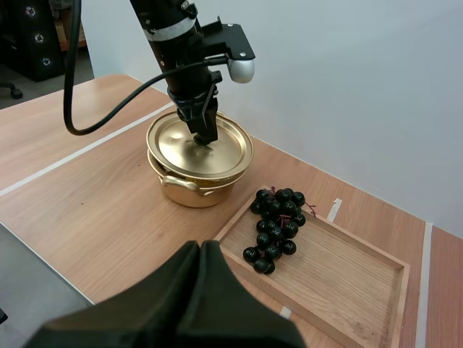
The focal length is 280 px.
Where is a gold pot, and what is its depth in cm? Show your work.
Location: (198, 175)
Opposite edges: (148, 159), (251, 159)
Size in the image = 251 - 148 = 103 px
Real size ~ 16.1 cm
Depth = focal length * real size / size in the image = 280 * 16.1 / 103 = 43.8 cm
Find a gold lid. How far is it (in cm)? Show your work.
Location: (221, 159)
Opposite edges: (147, 144), (252, 146)
Size in the image = sqrt((252 - 147)**2 + (146 - 144)**2) = 105 px
Real size ~ 17.2 cm
Depth = focal length * real size / size in the image = 280 * 17.2 / 105 = 45.9 cm
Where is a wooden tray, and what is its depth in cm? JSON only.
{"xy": [344, 286], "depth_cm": 39.7}
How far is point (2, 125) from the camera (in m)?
0.54
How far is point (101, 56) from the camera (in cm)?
78.3
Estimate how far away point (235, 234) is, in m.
0.43
